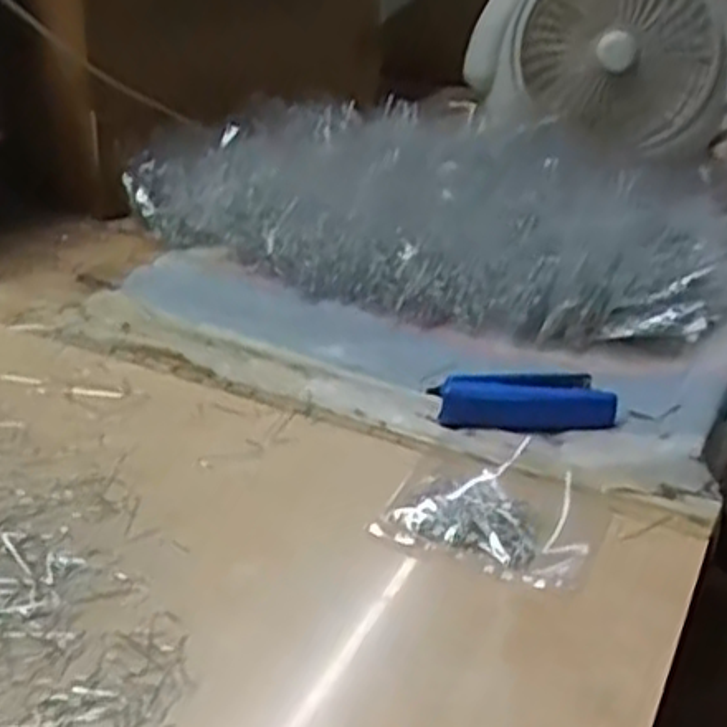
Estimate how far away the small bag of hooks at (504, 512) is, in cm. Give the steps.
Opposite edges: (407, 478), (606, 533)
Real span ~ 10.2 cm
Span in pixels = sqrt((606 - 407)**2 + (533 - 478)**2) = 206 px
Focal length ~ 1000 px
Distance = focal length * real span / span in pixels = 1000 * 10.2 / 206 = 49.5 cm
